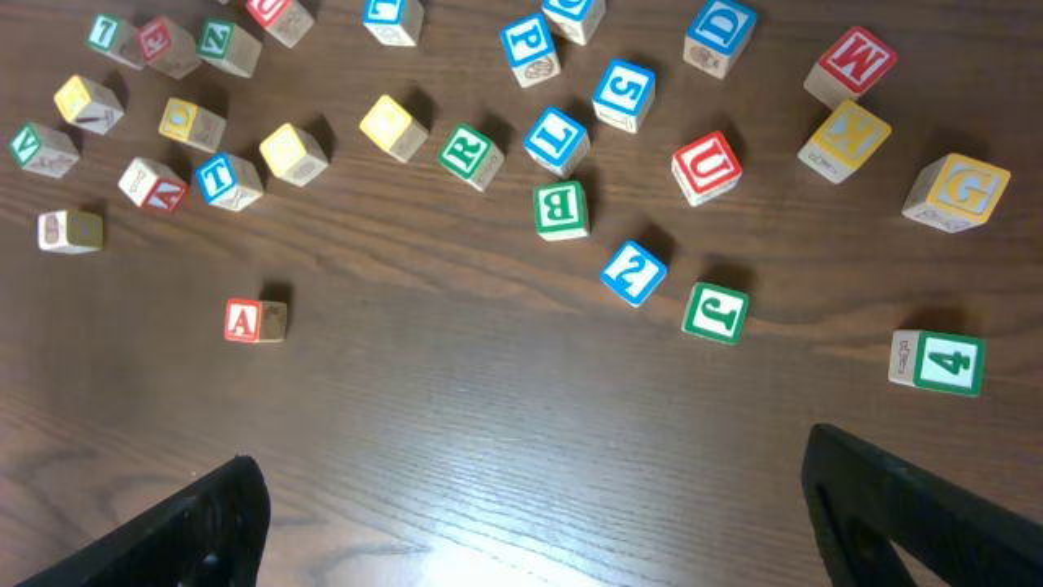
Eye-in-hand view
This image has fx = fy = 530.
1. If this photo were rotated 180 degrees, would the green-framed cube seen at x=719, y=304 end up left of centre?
yes
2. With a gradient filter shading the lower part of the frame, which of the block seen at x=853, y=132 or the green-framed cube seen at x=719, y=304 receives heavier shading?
the green-framed cube
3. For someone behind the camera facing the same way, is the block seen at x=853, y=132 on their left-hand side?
no
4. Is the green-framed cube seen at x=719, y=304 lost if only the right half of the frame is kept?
no
